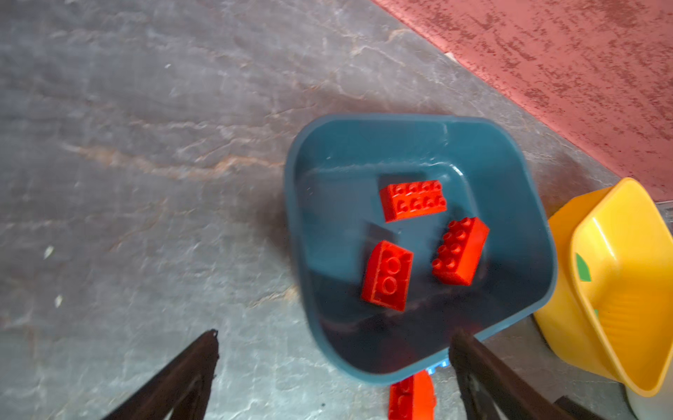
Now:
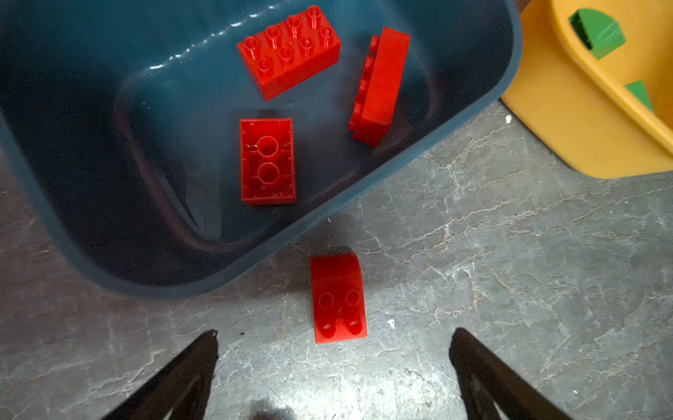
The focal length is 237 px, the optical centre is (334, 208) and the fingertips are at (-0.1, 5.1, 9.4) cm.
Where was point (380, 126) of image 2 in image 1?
[463, 282]
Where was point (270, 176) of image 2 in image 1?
[390, 287]
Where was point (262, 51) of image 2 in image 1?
[402, 194]
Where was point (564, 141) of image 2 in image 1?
[551, 329]
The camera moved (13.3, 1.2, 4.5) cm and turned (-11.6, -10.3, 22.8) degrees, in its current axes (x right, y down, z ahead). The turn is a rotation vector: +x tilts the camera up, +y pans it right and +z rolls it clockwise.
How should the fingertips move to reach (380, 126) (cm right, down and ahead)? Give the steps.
In image 1: (463, 282)
Lens distortion: small
Without the rotation = (463, 282) rotated by (11.6, 10.3, -22.8) degrees = (532, 169)
Shift in x = 532 − 380 = 152 px
Pixels from centre = 532 − 334 = 198 px
Depth = (focal length × move right − pixels from centre × move ahead) ÷ shift = (237 × 13.3 − 198 × 4.5) ÷ 152 = (3152.1 − 891) ÷ 152 = 2261.1 ÷ 152 = 14.9 cm
Right of the camera ≈ 2.9 cm
Down from the camera ≈ -4.8 cm
Offset = (right, down, depth) − fingertips = (2.9, -4.8, 14.9) − (-0.1, 5.1, 9.4) = (3.0, -9.9, 5.5) cm
Between the fingers? no
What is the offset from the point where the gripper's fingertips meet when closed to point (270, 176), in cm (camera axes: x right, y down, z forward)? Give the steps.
In image 1: (390, 287)
Lens distortion: small
Without the rotation = (390, 287) rotated by (11.6, 10.3, -22.8) degrees = (452, 204)
Shift in x = 452 − 270 = 182 px
Pixels from centre = 452 − 334 = 118 px
Depth = (focal length × move right − pixels from centre × move ahead) ÷ shift = (237 × 13.3 − 118 × 4.5) ÷ 182 = (3152.1 − 531) ÷ 182 = 2621.1 ÷ 182 = 14.4 cm
Right of the camera ≈ -3.8 cm
Down from the camera ≈ -1.8 cm
Offset = (right, down, depth) − fingertips = (-3.8, -1.8, 14.4) − (-0.1, 5.1, 9.4) = (-3.7, -6.9, 5.0) cm
Between the fingers? no
